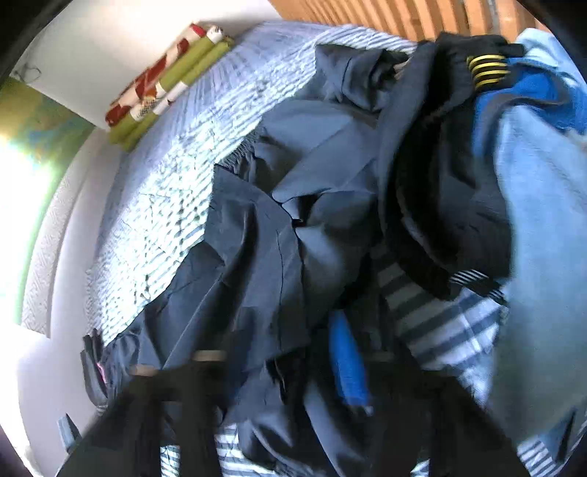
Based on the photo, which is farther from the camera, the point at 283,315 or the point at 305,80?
the point at 305,80

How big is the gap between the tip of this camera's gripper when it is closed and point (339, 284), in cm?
3.3

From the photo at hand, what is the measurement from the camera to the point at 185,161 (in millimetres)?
427

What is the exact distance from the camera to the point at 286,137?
0.731 ft

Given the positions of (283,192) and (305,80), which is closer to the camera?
(283,192)

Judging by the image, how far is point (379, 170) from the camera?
13.1 cm

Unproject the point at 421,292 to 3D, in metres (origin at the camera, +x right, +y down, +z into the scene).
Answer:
(0.091, 0.025, 0.146)

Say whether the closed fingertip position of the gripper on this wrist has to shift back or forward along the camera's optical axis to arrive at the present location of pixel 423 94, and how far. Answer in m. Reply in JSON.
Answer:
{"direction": "back", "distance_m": 0.042}

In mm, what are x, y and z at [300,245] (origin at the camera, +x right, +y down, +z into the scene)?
(4, -8, 143)

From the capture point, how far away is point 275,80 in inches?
13.78

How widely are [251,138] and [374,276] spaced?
0.23 meters

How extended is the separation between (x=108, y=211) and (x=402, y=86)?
1.33m

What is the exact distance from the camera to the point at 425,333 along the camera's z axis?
136 millimetres

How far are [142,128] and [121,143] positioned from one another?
0.22 meters

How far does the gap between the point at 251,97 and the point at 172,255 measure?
34.3 centimetres

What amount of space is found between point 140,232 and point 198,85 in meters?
0.77

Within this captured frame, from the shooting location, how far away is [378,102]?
0.17 metres

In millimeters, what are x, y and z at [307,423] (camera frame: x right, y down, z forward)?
(8, 108, 121)

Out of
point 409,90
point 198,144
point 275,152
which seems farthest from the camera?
point 198,144

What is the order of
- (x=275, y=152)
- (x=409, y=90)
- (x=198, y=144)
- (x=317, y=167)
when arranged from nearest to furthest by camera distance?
1. (x=409, y=90)
2. (x=317, y=167)
3. (x=275, y=152)
4. (x=198, y=144)

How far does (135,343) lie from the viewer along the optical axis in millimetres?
321

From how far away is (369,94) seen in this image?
17.5 cm

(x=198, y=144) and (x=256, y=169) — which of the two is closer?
(x=256, y=169)

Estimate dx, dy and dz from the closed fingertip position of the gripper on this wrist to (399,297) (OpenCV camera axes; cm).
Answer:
(7.6, -0.8, 2.4)

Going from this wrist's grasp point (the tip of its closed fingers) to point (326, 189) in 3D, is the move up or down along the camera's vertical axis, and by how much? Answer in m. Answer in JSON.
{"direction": "up", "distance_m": 0.084}

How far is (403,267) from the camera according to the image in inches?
6.02

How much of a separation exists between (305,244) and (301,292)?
0.097 ft
